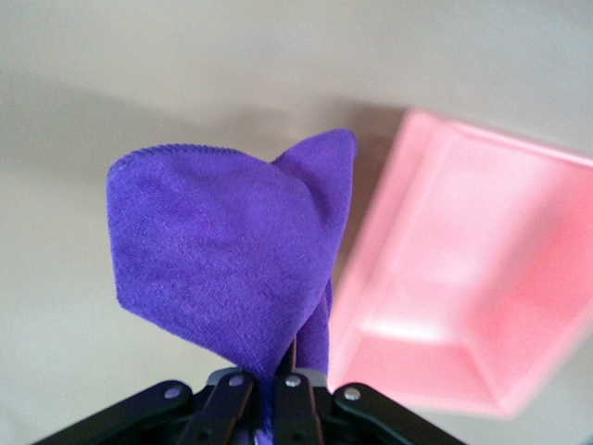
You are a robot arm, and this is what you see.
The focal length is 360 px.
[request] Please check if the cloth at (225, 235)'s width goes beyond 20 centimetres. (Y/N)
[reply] N.
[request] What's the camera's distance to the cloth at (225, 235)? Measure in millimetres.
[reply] Roughly 131 millimetres from the viewpoint.
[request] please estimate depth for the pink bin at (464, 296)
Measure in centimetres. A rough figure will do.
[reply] I'd say 48 centimetres.
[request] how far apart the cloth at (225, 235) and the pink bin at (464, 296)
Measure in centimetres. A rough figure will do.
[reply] The distance is about 44 centimetres.
